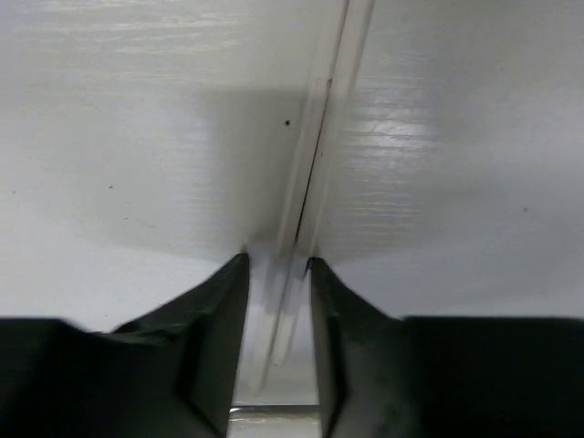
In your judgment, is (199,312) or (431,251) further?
(431,251)

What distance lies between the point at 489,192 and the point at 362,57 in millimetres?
70

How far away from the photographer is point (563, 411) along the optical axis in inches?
1.14

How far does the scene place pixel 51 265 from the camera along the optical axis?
15.1 centimetres

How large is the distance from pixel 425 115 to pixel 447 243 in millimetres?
58

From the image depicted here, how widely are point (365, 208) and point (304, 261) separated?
35mm

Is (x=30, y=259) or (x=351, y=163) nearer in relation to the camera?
(x=351, y=163)

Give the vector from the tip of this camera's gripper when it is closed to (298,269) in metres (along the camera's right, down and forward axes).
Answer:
(0.009, 0.004, 0.004)

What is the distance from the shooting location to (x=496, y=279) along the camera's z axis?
0.159 m

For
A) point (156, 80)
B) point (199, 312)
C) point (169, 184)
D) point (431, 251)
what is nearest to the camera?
point (199, 312)

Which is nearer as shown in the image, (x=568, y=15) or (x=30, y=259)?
(x=568, y=15)

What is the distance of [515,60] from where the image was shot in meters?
0.103

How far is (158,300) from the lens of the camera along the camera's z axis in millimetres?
165

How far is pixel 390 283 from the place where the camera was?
0.160 m

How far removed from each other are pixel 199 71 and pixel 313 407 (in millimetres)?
212

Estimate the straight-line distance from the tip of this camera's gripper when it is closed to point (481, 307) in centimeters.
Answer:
10.2

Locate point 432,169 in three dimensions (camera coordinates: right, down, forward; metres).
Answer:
(0.049, -0.018, 0.124)

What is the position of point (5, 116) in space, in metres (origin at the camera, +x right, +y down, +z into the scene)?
(-0.089, -0.033, 0.111)

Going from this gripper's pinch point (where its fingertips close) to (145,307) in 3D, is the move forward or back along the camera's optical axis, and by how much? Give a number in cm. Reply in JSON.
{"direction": "forward", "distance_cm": 1.9}

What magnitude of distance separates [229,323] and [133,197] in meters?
0.063

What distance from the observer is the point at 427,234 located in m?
0.143

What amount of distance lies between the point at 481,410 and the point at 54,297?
18.4cm

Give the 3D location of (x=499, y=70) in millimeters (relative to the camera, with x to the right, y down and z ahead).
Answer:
(61, -45, 104)

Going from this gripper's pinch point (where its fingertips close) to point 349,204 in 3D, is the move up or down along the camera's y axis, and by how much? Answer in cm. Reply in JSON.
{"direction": "up", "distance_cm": 2.3}

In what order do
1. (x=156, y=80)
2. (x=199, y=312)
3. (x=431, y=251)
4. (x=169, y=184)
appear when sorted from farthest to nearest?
(x=431, y=251) > (x=169, y=184) > (x=156, y=80) > (x=199, y=312)

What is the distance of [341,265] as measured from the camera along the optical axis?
0.153 metres

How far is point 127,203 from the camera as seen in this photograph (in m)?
0.132
